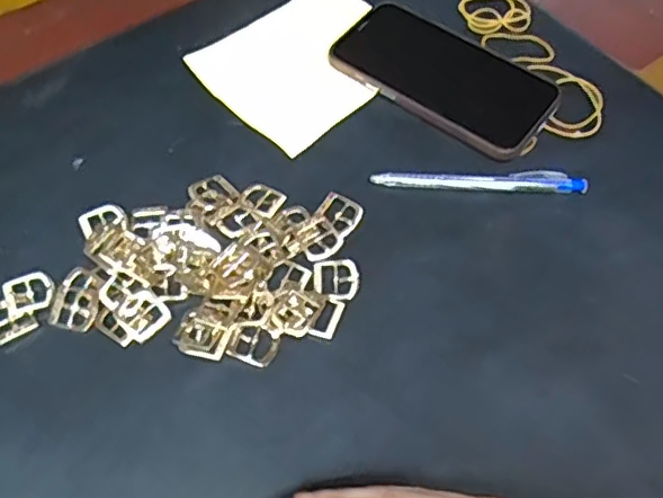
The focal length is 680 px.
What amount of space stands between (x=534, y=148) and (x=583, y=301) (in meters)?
0.117

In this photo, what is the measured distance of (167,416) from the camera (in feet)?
1.201

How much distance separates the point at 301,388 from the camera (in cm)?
37.6

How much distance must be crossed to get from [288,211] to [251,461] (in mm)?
155

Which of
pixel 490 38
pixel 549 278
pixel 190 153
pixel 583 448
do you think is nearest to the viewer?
pixel 583 448

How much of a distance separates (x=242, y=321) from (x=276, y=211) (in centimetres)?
7.8

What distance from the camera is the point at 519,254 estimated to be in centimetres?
42.1

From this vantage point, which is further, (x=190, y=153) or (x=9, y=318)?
(x=190, y=153)

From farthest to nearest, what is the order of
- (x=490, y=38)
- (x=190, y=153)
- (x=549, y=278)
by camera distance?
(x=490, y=38) > (x=190, y=153) > (x=549, y=278)

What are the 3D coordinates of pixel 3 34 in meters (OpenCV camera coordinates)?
(-0.769, -0.503, 1.595)

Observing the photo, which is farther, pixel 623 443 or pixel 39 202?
pixel 39 202

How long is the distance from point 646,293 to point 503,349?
0.101 metres

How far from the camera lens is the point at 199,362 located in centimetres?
37.8

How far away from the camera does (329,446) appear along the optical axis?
1.187ft

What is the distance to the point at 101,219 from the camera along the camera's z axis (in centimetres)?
42.9

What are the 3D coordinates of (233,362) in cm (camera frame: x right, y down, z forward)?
(-5.5, 6.3, 38.0)

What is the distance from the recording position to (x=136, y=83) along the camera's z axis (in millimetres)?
492

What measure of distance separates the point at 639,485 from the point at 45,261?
358mm

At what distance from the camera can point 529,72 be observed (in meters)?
0.488

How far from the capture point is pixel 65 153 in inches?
18.02

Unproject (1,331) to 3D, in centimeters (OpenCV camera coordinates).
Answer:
(-18.7, 4.7, 38.5)

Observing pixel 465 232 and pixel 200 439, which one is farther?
pixel 465 232

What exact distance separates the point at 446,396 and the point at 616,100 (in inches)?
10.15
